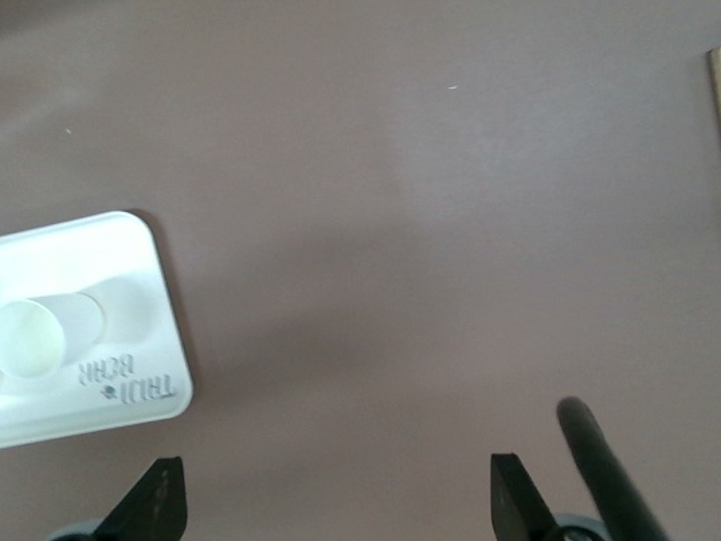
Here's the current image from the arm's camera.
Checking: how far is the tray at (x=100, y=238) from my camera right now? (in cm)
The depth of the tray at (x=100, y=238) is 53.4 centimetres.
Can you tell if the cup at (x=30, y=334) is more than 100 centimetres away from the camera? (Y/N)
N
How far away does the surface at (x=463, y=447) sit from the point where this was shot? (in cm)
From the viewpoint of this photo, the surface at (x=463, y=447) is 53.3 centimetres away.
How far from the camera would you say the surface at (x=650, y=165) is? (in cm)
From the lens, the surface at (x=650, y=165) is about 47.6 centimetres away.
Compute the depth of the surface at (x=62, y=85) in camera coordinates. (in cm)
Looking through the camera, the surface at (x=62, y=85) is about 51.6 centimetres away.
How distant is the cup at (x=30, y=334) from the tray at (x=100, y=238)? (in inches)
The segment joining the tray at (x=100, y=238) and the cup at (x=30, y=334) has a length of 4.5 inches.
